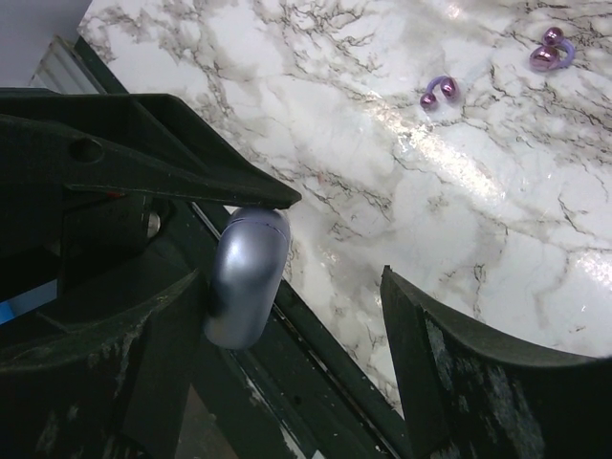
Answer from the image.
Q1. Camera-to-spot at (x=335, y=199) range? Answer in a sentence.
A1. The spot at (x=335, y=199) lies at roughly 33.6 centimetres from the camera.

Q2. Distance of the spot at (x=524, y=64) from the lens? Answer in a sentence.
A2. The estimated depth of the spot at (x=524, y=64) from the camera is 27.5 centimetres.

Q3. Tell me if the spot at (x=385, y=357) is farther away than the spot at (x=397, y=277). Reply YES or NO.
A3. YES

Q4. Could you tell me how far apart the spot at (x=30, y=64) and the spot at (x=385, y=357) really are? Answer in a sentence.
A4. Going straight from the spot at (x=30, y=64) to the spot at (x=385, y=357) covers 66.4 centimetres.

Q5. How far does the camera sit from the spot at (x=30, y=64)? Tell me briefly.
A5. The depth at the spot at (x=30, y=64) is 57.0 centimetres.

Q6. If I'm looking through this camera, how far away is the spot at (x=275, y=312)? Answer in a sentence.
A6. The camera is separated from the spot at (x=275, y=312) by 35.6 centimetres.

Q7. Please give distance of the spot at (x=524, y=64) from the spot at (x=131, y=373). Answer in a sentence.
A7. As the crow flies, the spot at (x=524, y=64) to the spot at (x=131, y=373) is 31.8 centimetres.

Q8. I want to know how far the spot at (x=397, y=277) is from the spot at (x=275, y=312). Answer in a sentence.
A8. The estimated distance from the spot at (x=275, y=312) to the spot at (x=397, y=277) is 23.8 centimetres.

